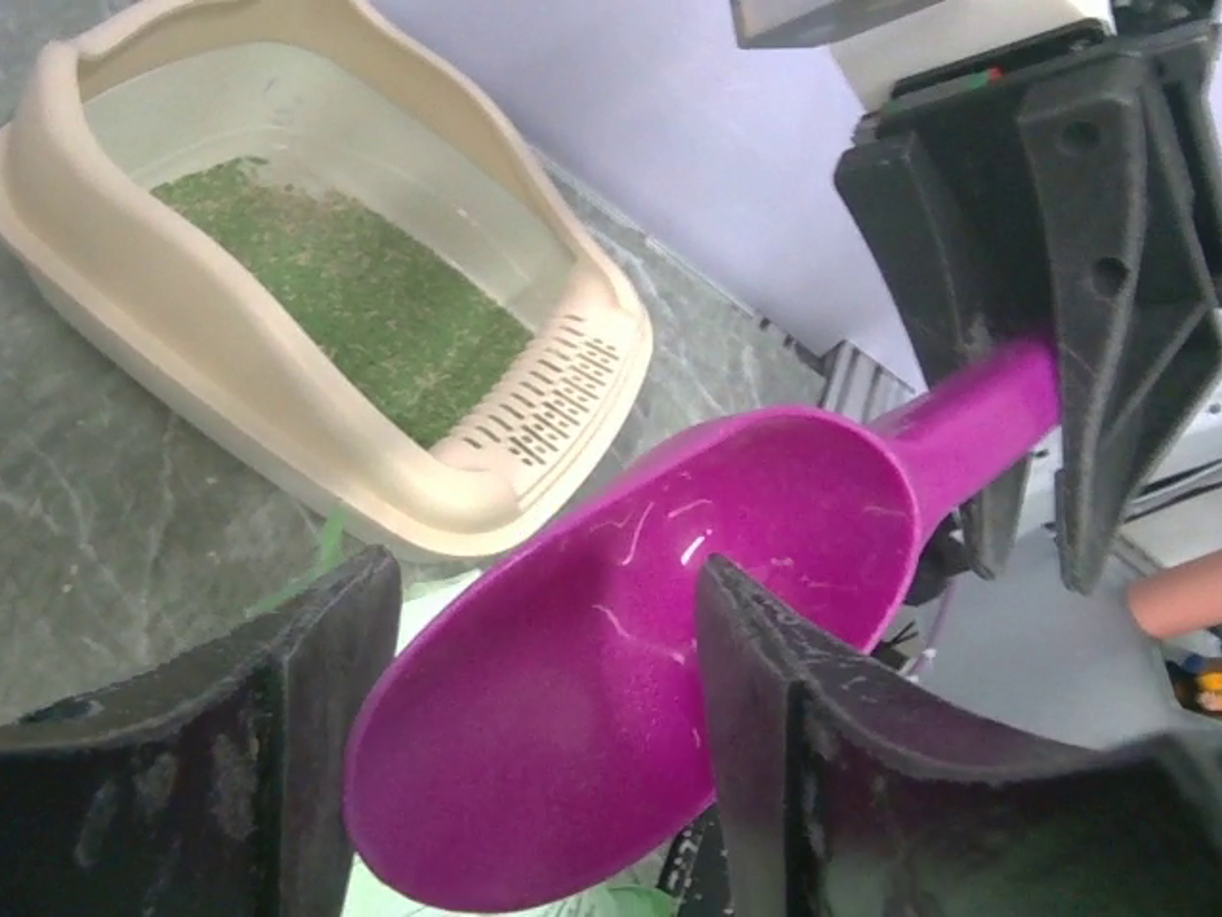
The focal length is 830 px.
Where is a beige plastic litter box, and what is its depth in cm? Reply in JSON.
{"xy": [275, 96], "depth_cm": 58.4}
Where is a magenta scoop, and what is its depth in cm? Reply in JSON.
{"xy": [529, 772], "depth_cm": 14.3}
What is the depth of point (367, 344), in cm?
56.2
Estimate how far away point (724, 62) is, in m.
0.688
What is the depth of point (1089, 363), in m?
0.194
